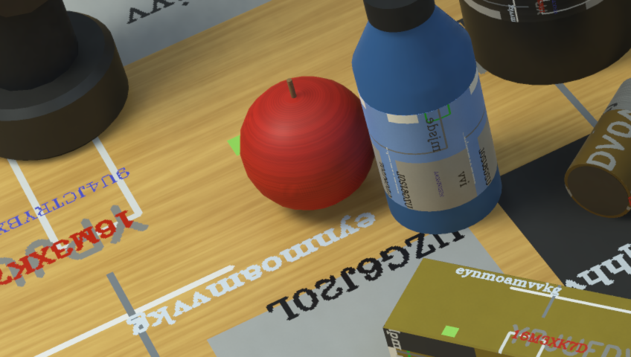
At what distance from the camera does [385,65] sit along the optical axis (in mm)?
939

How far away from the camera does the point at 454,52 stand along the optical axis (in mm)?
942

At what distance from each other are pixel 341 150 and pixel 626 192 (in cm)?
13.0

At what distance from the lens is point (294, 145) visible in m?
0.99

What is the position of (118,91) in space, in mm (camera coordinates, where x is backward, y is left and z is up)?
(-1101, 100, 44)

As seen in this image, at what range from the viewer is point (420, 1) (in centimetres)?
92.5

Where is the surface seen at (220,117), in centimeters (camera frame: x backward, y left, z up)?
(-109.1, 4.8, 3.0)

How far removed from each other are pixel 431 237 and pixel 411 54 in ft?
0.34

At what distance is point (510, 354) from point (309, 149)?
15.5 centimetres

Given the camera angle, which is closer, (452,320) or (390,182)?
(452,320)

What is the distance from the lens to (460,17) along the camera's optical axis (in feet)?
3.64

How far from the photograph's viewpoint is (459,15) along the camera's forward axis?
110.9cm

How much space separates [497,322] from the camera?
2.949 ft

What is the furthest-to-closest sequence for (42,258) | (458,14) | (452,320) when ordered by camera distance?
(458,14) > (42,258) > (452,320)

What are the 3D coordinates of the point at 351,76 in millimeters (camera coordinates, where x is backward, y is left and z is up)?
(-1092, -18, 51)

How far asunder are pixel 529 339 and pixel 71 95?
300 mm

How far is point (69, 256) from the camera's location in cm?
103.9

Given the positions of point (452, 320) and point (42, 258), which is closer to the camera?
point (452, 320)

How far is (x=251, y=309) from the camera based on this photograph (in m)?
0.99

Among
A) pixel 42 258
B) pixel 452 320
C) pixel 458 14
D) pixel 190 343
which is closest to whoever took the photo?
pixel 452 320

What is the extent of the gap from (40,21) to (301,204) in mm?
167

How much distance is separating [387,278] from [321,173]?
0.185ft
